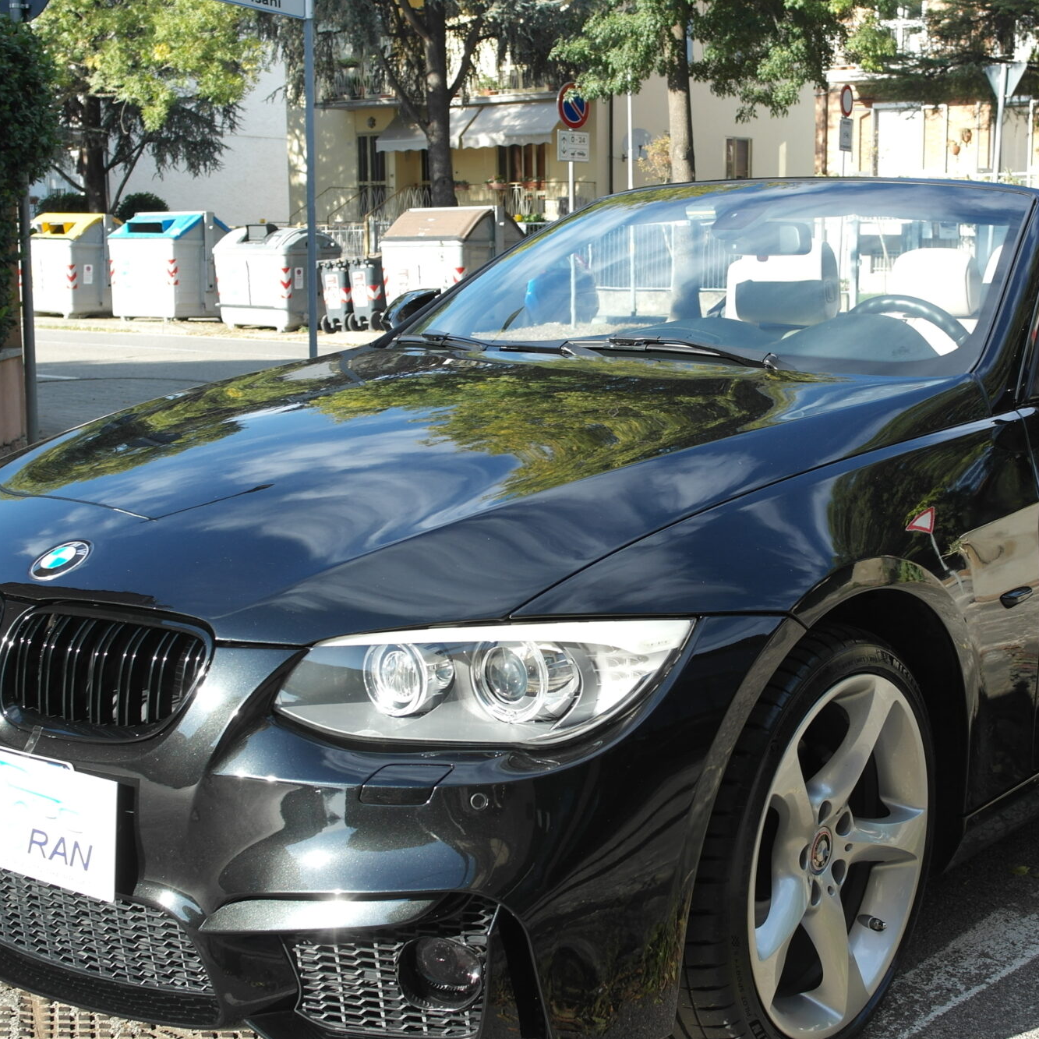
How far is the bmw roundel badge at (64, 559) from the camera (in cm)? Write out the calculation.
Edges: (31, 575), (89, 543)
Physical size: about 8.8 cm
Size in pixels = sqrt((89 - 31)^2 + (575 - 543)^2) = 66 px
Focal length: about 1660 px
Depth = focal length * physical size / size in pixels = 1660 * 8.8 / 66 = 221.3 cm
